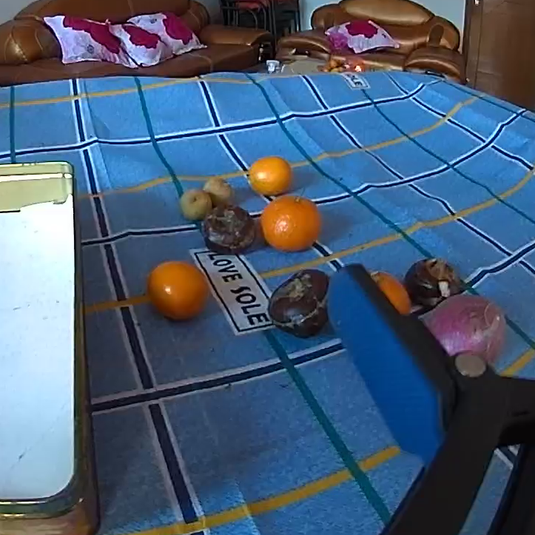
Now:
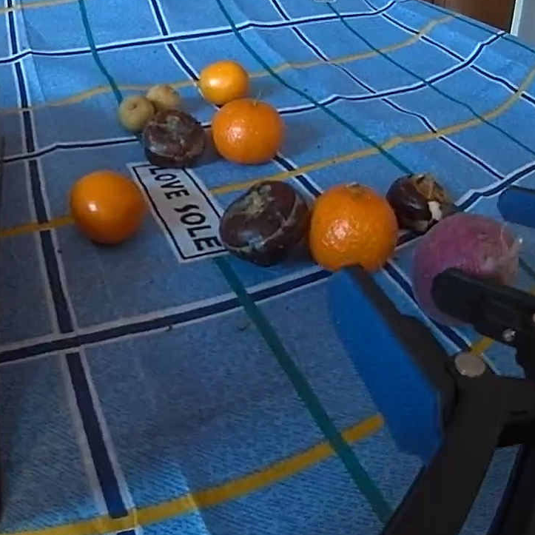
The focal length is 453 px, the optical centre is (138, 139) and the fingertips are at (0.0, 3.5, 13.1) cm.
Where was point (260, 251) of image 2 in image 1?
[300, 326]
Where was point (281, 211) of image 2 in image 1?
[317, 295]
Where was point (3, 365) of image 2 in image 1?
[97, 414]
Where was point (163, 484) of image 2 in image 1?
[224, 498]
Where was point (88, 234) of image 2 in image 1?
[162, 312]
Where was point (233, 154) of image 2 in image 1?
[279, 243]
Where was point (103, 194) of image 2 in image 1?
[176, 280]
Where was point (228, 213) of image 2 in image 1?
[275, 296]
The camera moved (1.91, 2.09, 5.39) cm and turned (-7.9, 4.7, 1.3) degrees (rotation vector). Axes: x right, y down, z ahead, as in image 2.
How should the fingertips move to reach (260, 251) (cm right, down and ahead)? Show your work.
Same point in image 1: (300, 326)
Lens distortion: too large to triangulate
Depth ≈ 19.0 cm
Right of the camera ≈ 5.3 cm
Down from the camera ≈ 4.9 cm
Offset = (right, down, depth) - fingertips = (5.3, 4.9, 19.0) - (0.0, 3.5, 13.1) = (5.3, 1.4, 5.9) cm
Would closing now pinch that exact spot? no
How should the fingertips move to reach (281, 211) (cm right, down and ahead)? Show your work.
Same point in image 1: (317, 295)
Lens distortion: too large to triangulate
Depth ≈ 19.3 cm
Right of the camera ≈ 6.4 cm
Down from the camera ≈ 3.2 cm
Offset = (right, down, depth) - fingertips = (6.4, 3.2, 19.3) - (0.0, 3.5, 13.1) = (6.4, -0.3, 6.2) cm
Would closing now pinch that exact spot? no
